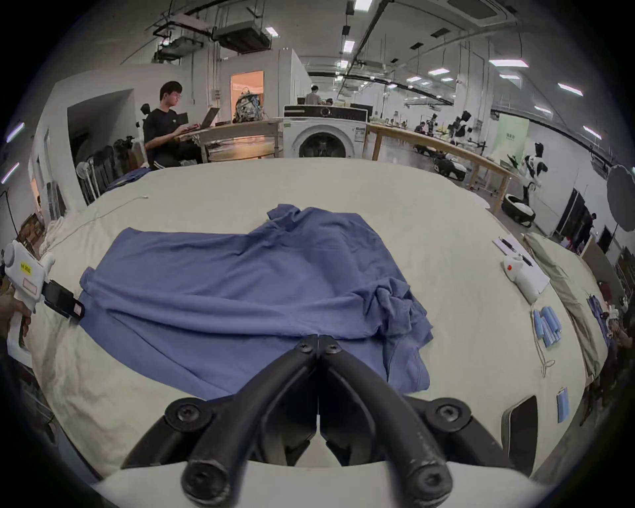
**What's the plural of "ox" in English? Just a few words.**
oxen

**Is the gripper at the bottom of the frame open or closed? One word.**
Closed

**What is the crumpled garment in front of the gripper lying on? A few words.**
a pale cloth-covered surface

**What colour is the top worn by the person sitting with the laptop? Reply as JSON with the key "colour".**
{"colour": "black"}

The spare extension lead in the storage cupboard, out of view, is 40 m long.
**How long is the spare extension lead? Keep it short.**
40 m

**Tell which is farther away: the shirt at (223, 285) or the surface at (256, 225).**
Depth comparison of the shirt at (223, 285) and the surface at (256, 225): the farther is the surface at (256, 225).

